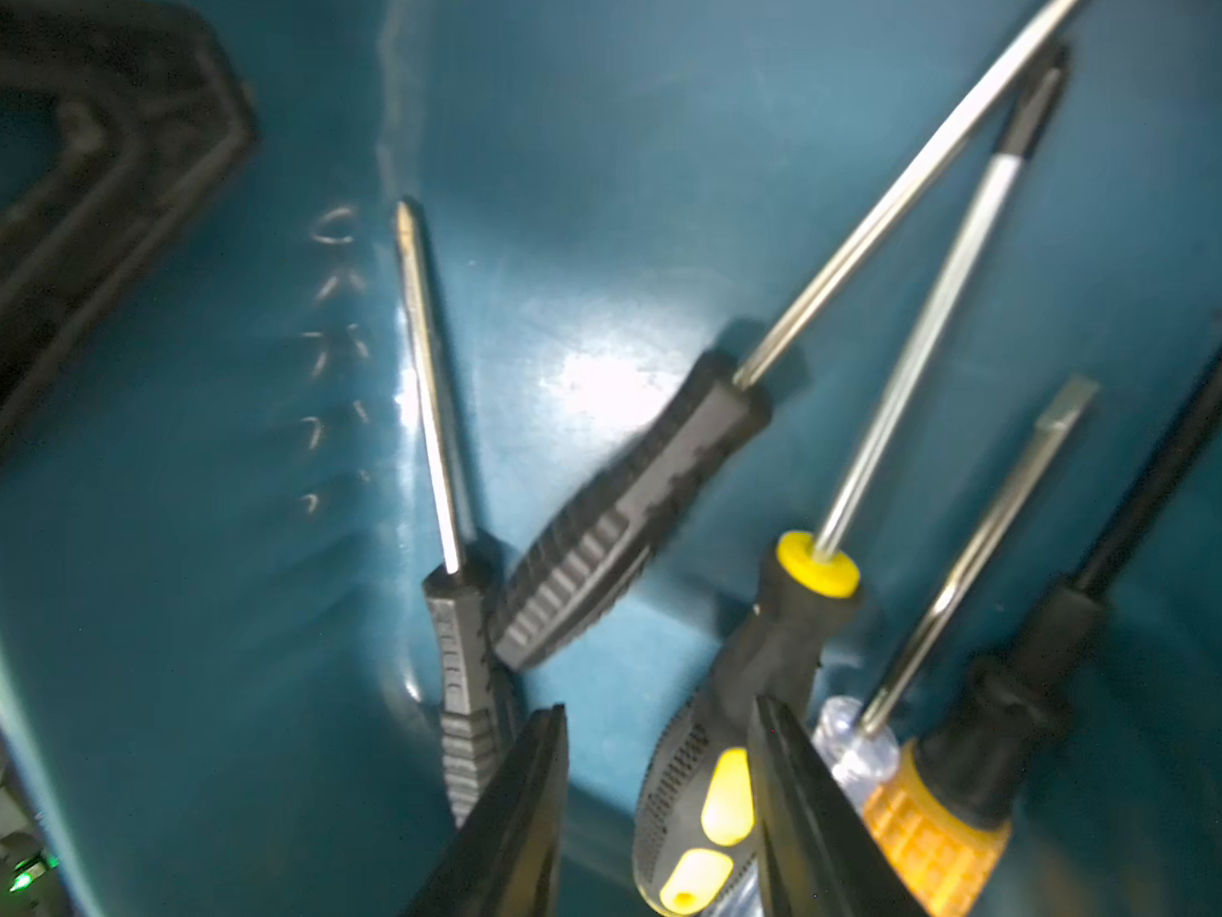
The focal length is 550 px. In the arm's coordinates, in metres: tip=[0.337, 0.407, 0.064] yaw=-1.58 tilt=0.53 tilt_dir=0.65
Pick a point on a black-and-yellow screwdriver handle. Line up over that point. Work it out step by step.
Black-and-yellow screwdriver handle: at (724, 759)
Going straight down, the gripper lands at: (695, 670)
Gap right in the picture: about 0.008 m
Gap up in the picture: about -0.014 m
Picture right, in the arm's axes = (cos(yaw), sin(yaw)) = (cos(-1.58), sin(-1.58)) = (-0.009, -1.000)
Picture up, in the arm's axes = (-sin(yaw), cos(yaw)) = (1.000, -0.009)
Move = gap right * picture right + gap up * picture up = 0.008 * (-0.009, -1.000) + (-0.014) * (1.000, -0.009) = (-0.014, -0.008) m
Goal = tip + move = (0.337, 0.407) + (-0.014, -0.008) = (0.323, 0.399) m
Distance to move = sqrt((-0.014)^2 + (-0.008)^2) = 0.016 m
Already lined up (within 0.02 m)? 0.016 < 0.02, so yes
